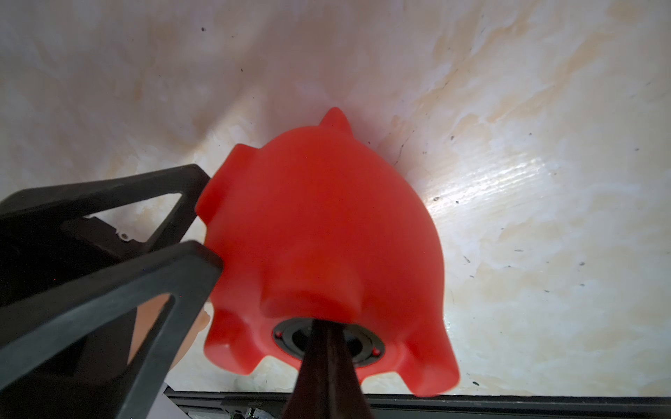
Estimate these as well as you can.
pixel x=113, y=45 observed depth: 173 millimeters
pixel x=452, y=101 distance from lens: 124 millimeters
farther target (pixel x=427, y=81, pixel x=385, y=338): Pixel x=427, y=81
